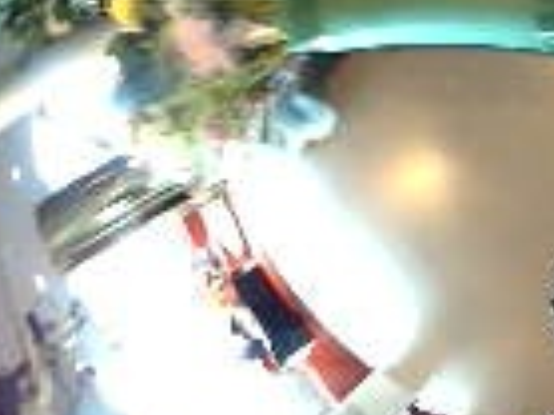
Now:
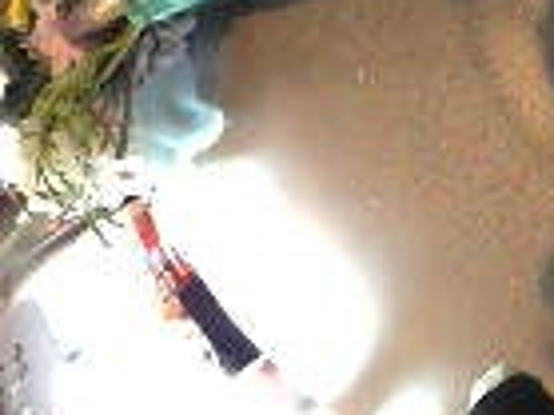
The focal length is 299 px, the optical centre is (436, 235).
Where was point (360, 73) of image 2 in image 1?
[454, 92]
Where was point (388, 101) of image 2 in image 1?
[472, 110]
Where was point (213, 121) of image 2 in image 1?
[326, 117]
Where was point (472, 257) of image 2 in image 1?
[523, 207]
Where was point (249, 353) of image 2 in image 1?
[303, 336]
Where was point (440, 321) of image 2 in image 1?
[499, 259]
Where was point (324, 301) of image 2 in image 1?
[405, 258]
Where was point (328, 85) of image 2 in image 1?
[430, 98]
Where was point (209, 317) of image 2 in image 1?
[261, 305]
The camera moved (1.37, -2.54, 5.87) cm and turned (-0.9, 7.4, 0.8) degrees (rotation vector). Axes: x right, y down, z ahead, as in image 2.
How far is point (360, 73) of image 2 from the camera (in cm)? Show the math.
In image 1: (454, 92)
Lens distortion: too large to triangulate
Depth by eye: about 8.7 cm
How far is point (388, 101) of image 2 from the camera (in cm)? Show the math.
In image 1: (472, 110)
Lens distortion: too large to triangulate
Depth by eye: about 8.8 cm
